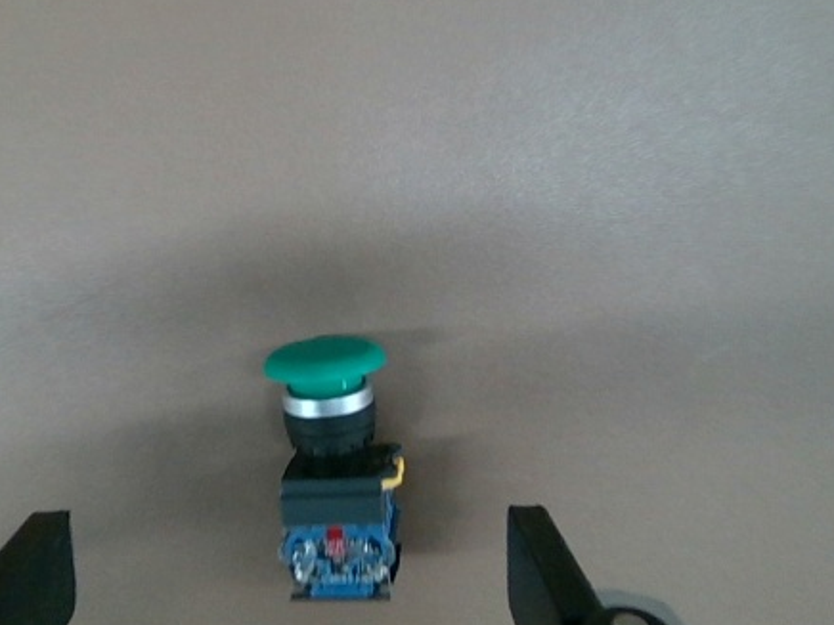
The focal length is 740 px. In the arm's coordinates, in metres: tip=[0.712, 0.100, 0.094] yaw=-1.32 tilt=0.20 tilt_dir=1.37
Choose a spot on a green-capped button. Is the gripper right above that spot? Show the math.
Green-capped button: pixel (324, 366)
Spot straight below the gripper: (344, 433)
Gap right in the picture ≈ -0.006 m
Gap up in the picture ≈ 0.022 m
Picture right, in the arm's axes = (cos(yaw), sin(yaw)) = (cos(-1.32), sin(-1.32)) = (0.248, -0.969)
Picture up, in the arm's axes = (-sin(yaw), cos(yaw)) = (0.969, 0.248)
Move = gap right × picture right + gap up × picture up = -0.006 × (0.248, -0.969) + 0.022 × (0.969, 0.248) = (0.020, 0.011) m
Target = tip + move = (0.712, 0.100) + (0.020, 0.011) = (0.732, 0.111) m
Length of the move = √(0.020² + 0.011²) = 0.023 m
Lined up (within 0.02 m)? 0.023 ≥ 0.02, so no
